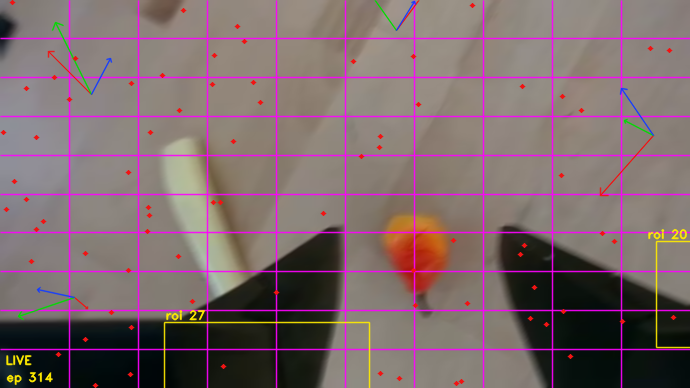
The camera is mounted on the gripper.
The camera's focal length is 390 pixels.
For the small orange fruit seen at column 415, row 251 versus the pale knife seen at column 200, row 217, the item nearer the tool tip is the small orange fruit.
